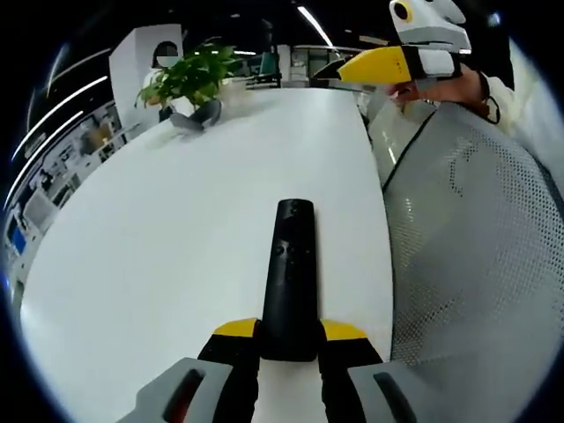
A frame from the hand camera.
Quick one: depth of the spot at x=328, y=292? Reply in plain English.
Answer: The depth is 14 cm.
Estimate how far from the lens the spot at x=321, y=73 is. Reply in plain English.
Answer: Roughly 17 cm from the viewpoint.
which of the spot at x=231, y=201 and the spot at x=235, y=157 does the camera see from farther away
Reply in plain English.
Answer: the spot at x=235, y=157
Please report the distance between the lens and the spot at x=278, y=194. Reply in plain English.
Answer: About 23 cm from the camera.
